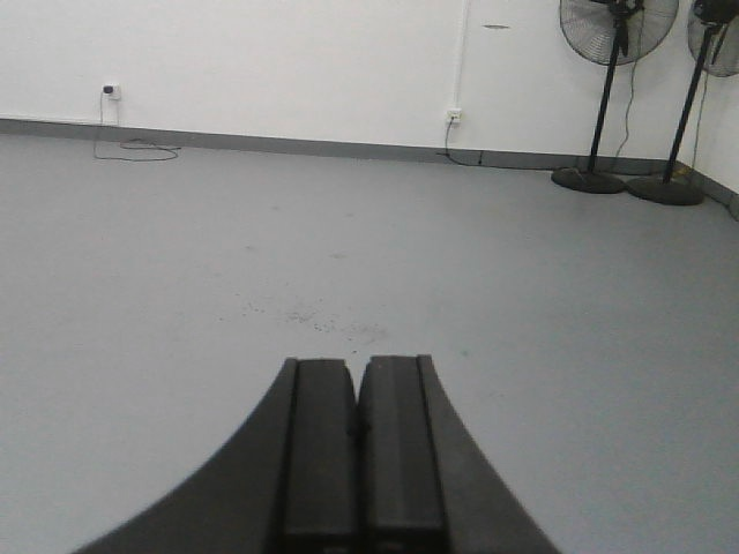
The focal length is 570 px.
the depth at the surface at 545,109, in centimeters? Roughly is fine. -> About 345 centimeters from the camera.
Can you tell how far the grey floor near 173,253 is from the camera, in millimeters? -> Somewhere near 2226 millimeters.
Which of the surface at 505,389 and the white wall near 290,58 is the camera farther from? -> The white wall near 290,58 is further.
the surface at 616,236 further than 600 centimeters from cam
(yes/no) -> No.
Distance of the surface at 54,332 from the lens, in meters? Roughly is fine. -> 1.70 meters.
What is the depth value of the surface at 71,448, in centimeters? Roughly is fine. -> Depth: 130 centimeters.
